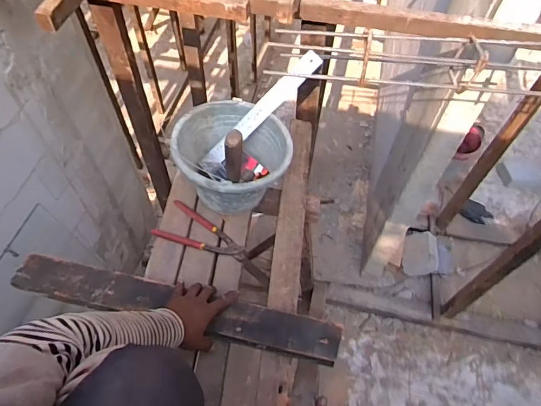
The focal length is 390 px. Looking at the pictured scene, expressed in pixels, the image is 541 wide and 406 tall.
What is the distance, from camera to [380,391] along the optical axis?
1979 mm

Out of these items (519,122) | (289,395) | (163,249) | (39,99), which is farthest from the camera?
(519,122)

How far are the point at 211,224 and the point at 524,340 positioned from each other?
80.86 inches

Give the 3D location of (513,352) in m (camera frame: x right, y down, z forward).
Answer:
(1.285, 0.790, 2.071)

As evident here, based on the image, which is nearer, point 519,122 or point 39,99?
point 39,99

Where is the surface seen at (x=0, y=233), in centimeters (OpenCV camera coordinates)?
(-87.3, 9.7, 126.5)

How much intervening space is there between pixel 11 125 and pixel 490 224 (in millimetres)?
2601

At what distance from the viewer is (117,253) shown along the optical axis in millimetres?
2045

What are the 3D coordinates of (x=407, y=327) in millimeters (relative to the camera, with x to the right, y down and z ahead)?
(752, 687, 2153)

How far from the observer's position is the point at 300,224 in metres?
0.85

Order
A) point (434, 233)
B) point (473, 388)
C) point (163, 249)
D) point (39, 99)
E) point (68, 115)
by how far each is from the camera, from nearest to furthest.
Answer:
point (163, 249), point (39, 99), point (68, 115), point (473, 388), point (434, 233)

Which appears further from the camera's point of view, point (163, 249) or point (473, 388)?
point (473, 388)

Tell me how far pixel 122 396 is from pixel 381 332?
208.9cm

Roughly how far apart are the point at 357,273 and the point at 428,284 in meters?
0.41

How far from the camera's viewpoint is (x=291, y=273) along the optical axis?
0.80 metres

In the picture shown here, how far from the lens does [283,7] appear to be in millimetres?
814

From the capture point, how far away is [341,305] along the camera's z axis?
2.17 metres

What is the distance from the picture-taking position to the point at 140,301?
0.72 meters

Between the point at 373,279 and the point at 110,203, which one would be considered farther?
the point at 373,279

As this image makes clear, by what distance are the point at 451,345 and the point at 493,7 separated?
1712mm

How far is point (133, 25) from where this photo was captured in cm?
239.0

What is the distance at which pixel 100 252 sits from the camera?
6.206 ft

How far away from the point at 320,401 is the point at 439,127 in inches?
39.87
